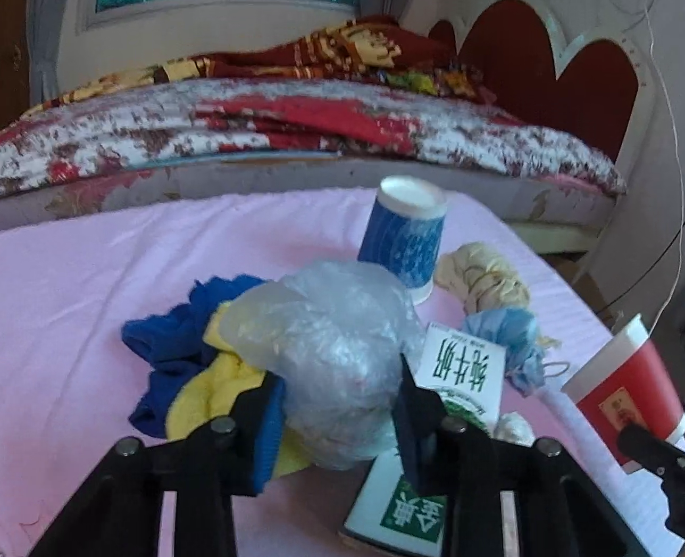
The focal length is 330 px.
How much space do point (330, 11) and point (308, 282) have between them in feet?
6.455

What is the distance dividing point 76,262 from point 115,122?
220mm

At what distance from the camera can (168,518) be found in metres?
0.112

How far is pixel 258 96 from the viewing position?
54.9cm

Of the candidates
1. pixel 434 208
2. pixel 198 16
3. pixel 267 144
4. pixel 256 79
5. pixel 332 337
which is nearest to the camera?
pixel 332 337

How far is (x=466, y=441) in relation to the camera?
0.231ft

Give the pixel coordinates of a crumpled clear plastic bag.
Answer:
(331, 355)

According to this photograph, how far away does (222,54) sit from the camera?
42.94 inches

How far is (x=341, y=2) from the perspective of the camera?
1367 millimetres

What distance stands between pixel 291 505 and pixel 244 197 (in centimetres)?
33.1

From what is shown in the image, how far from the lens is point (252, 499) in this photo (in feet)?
0.431

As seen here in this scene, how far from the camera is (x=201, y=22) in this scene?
1.198m

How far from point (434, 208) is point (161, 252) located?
24.1 cm

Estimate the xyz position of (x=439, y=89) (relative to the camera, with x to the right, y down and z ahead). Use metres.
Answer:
(0.387, -0.746, 1.090)

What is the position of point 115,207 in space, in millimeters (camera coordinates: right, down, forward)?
(-314, -99, 364)

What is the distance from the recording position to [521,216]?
0.620m

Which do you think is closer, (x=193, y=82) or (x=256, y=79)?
(x=193, y=82)

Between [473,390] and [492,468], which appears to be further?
[473,390]
